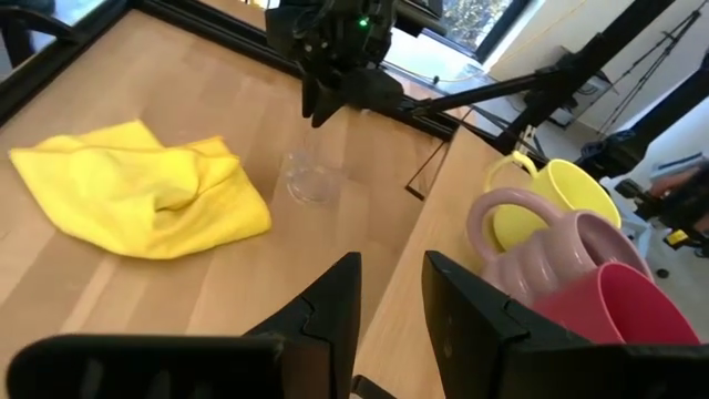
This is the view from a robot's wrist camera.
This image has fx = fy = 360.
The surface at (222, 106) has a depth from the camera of 534 mm.
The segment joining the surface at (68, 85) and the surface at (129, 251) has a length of 258 mm.
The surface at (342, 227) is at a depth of 499 mm.
